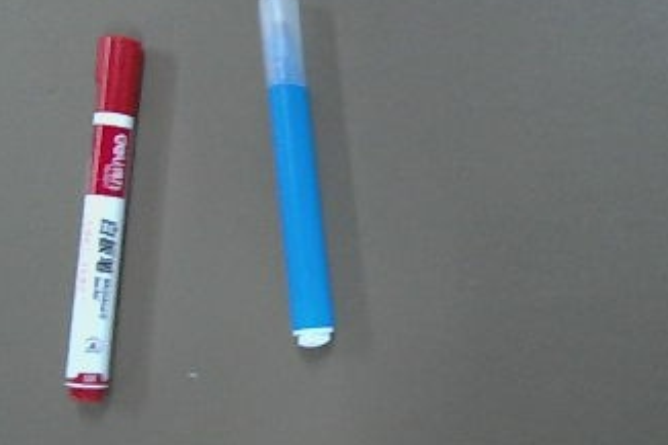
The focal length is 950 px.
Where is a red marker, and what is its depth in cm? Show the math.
Pixel: (117, 52)
Edge pixels: (86, 401), (122, 37)
Span in pixels = sqrt((122 - 86)^2 + (401 - 37)^2) = 366 px
True span ≈ 14.3 cm
Depth = focal length * true span / span in pixels = 950 * 14.3 / 366 = 37.1 cm
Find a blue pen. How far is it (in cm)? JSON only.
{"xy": [281, 19], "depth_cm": 35.9}
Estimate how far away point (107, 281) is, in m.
0.37
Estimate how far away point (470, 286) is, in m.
0.34
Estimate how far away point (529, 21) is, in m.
0.34
